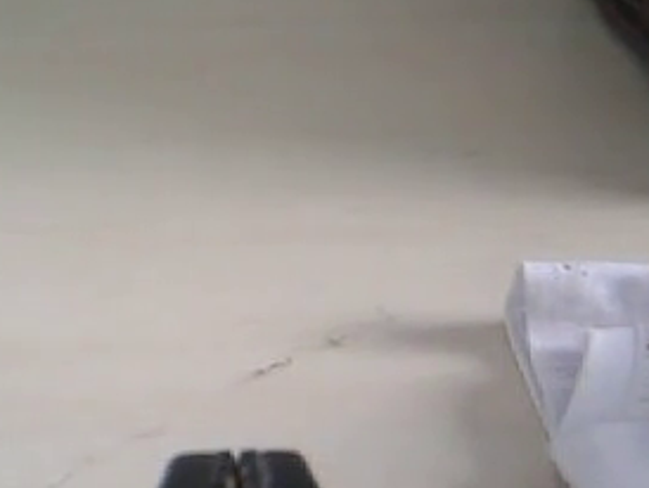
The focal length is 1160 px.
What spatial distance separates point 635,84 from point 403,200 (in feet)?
0.47

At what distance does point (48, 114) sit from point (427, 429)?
0.25 meters

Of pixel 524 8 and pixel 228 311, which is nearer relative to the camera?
pixel 228 311

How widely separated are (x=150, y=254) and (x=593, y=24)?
275 millimetres

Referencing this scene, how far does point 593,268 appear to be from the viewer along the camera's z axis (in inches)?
14.86

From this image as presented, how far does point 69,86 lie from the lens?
0.53 metres

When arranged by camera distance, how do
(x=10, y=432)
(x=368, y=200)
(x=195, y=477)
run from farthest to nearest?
1. (x=368, y=200)
2. (x=10, y=432)
3. (x=195, y=477)

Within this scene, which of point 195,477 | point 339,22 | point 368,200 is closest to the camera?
point 195,477

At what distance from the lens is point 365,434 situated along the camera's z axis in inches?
13.42

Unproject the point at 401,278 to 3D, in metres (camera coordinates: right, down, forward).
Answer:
(0.027, 0.012, 0.408)

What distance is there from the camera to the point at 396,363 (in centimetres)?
37.0

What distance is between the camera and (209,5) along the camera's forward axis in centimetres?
60.5

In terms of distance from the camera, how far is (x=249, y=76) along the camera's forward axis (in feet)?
1.76

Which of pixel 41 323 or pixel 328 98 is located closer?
pixel 41 323

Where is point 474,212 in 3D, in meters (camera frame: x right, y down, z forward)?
(0.056, -0.012, 0.444)

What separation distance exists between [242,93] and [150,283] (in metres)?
0.15

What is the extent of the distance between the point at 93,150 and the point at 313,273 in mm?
128

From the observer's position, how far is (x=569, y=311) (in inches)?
14.79

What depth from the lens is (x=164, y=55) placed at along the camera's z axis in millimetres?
556

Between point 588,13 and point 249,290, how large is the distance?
0.28 meters

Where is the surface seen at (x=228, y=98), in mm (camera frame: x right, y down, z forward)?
(-43, -65, 520)

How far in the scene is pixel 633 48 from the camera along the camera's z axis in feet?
1.82
